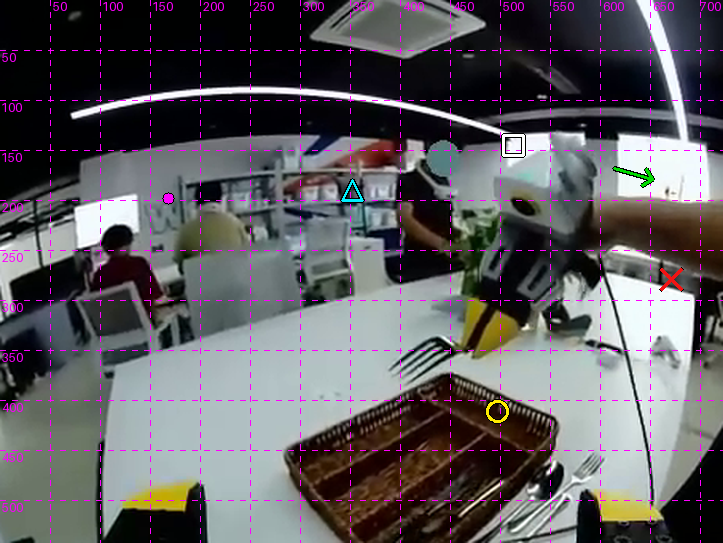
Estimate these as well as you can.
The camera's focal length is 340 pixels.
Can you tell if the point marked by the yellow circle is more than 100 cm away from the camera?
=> no
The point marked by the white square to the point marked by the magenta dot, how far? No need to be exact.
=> Approximately 603 cm.
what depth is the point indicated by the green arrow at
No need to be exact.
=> 349 cm or so.
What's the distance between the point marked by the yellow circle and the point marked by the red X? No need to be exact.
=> About 305 cm, straight-line.
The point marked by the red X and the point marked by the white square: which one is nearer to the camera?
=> The point marked by the red X is closest.
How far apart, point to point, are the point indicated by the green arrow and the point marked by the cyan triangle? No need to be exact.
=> It comes to 442 cm.
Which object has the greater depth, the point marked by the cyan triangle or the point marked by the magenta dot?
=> It's the point marked by the magenta dot.
